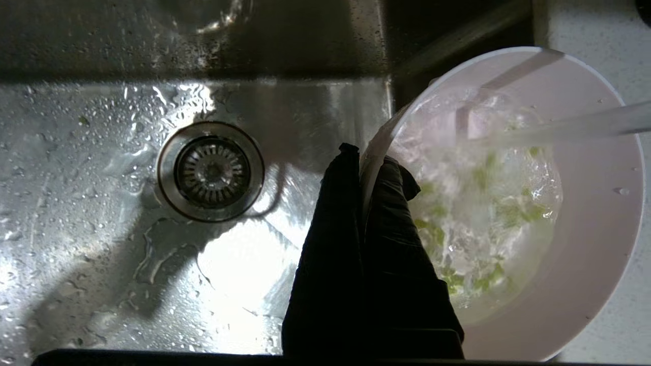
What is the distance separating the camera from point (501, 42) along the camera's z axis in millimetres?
256

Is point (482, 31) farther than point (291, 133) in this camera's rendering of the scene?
No

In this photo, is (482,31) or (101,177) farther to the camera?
(101,177)

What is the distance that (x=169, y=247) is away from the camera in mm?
368

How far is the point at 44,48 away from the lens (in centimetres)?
25.5

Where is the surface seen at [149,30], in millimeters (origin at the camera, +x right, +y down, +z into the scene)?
(-134, -118, 246)

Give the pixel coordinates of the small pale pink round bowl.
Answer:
(574, 284)

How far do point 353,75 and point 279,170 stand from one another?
0.478ft

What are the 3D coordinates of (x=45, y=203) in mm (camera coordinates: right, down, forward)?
(-283, 15, 326)

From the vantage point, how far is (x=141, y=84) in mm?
342

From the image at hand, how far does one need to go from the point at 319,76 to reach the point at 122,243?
288mm

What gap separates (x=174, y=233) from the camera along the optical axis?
369 mm

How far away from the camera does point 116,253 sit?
0.35 metres

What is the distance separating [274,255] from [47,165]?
0.824 ft

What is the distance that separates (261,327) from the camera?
406mm

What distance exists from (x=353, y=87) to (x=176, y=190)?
0.24 m

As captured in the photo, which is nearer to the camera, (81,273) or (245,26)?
(245,26)

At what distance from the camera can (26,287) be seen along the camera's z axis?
0.33m
